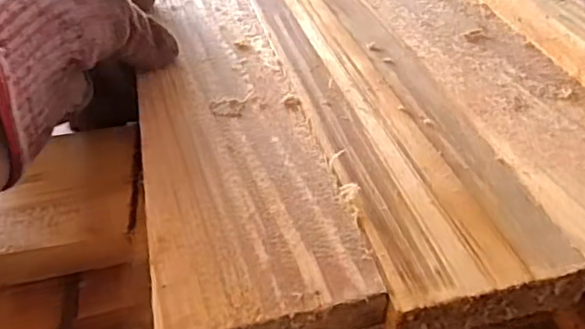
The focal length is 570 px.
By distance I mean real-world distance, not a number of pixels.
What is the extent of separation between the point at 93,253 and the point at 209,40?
142mm

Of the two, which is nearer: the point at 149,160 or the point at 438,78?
the point at 149,160

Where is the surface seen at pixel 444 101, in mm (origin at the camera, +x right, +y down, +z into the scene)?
(75, -31, 278)

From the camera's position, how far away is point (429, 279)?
19.7 cm

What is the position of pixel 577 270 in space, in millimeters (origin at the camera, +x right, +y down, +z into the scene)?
(99, 36, 200)

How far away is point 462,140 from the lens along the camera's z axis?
0.834 feet

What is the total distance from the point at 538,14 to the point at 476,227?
0.550 feet

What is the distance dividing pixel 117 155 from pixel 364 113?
0.117 meters

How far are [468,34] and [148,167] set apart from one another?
0.204 metres

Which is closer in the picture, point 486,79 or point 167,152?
point 167,152

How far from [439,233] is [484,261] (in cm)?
1.8

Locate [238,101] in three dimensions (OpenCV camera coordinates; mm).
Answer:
(-26, -30, 274)

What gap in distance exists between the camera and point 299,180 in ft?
0.764

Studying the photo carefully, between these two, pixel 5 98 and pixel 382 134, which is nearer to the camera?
pixel 5 98

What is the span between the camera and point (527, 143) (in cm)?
25.5

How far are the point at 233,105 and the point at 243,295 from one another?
10.9 cm

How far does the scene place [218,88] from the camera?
0.285 metres

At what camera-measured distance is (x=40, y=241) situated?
232mm

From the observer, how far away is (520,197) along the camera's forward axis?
228 millimetres

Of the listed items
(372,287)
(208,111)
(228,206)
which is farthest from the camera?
(208,111)

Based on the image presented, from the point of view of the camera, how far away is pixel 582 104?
0.278 metres

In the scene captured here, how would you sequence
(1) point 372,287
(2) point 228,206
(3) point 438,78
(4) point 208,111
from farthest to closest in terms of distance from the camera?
(3) point 438,78
(4) point 208,111
(2) point 228,206
(1) point 372,287

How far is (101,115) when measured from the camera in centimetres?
29.7
